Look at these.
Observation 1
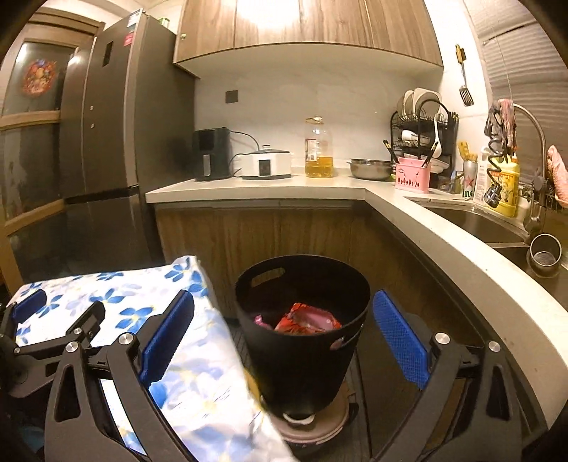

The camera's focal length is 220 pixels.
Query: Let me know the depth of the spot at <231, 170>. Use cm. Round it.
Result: The spot at <231, 170> sits about 131 centimetres away.
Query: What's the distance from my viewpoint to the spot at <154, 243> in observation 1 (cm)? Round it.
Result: Depth: 96 centimetres.
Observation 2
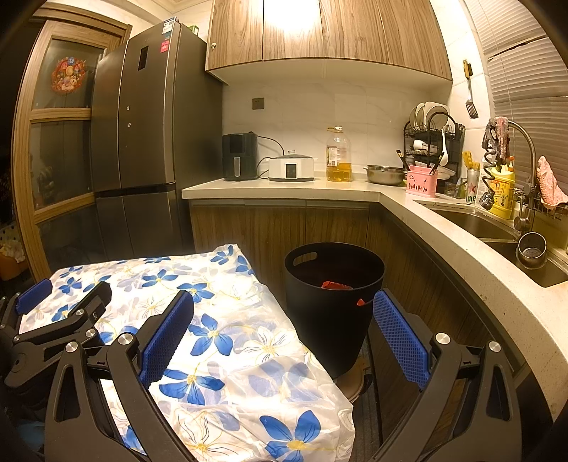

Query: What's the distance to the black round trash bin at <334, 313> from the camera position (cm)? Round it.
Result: It's roughly 38 centimetres from the lens.
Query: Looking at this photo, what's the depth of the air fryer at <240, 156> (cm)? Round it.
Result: Looks like 127 centimetres.
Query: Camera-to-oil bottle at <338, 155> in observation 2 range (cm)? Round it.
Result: 120 centimetres, roughly.
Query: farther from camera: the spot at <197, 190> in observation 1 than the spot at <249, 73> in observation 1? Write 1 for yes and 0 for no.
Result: 0
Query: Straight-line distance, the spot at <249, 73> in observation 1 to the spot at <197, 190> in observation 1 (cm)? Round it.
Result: About 92 centimetres.
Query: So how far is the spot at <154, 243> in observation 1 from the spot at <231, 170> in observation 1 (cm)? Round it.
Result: 65 centimetres
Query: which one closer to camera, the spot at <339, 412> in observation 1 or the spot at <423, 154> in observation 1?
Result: The spot at <339, 412> in observation 1 sits closer.
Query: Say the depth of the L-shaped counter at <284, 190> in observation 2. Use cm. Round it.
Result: 98 centimetres or so.
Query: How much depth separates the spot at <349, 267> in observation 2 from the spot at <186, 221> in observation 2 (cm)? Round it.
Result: 56 centimetres farther.
